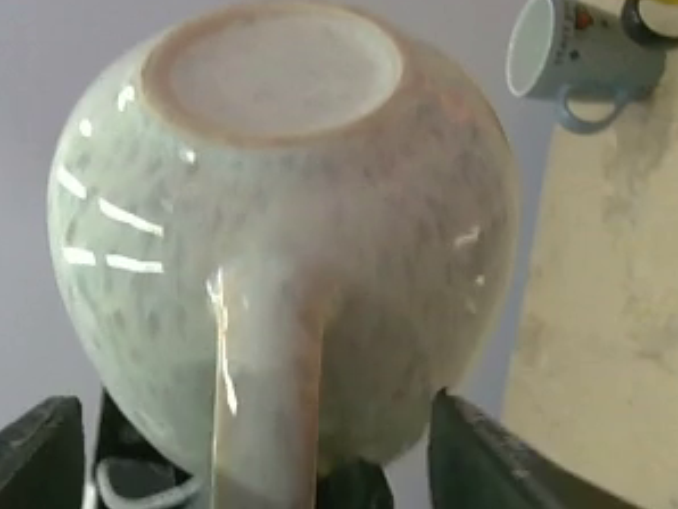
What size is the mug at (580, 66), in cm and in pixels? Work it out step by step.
Actual size: about 9.6 cm
Edges: (514, 24), (633, 100)
Size in pixels = sqrt((633 - 514)^2 + (100 - 24)^2) = 141 px
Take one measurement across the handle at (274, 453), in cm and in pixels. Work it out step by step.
Actual size: about 1.6 cm
Edges: (212, 453), (315, 453)
Size in pixels = 315 - 212 = 103 px
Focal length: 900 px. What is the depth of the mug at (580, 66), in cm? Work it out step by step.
Distance = focal length * actual size / size in pixels = 900 * 9.6 / 141 = 61.3 cm
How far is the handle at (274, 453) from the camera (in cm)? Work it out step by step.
Distance = focal length * actual size / size in pixels = 900 * 1.6 / 103 = 14.0 cm
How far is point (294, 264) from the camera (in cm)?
14.1
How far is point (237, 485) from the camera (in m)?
0.136
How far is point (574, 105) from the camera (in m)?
0.667
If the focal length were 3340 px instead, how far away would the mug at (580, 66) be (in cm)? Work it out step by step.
Distance = focal length * actual size / size in pixels = 3340 * 9.6 / 141 = 227.4 cm
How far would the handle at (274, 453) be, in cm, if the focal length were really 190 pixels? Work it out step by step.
Distance = focal length * actual size / size in pixels = 190 * 1.6 / 103 = 3.0 cm
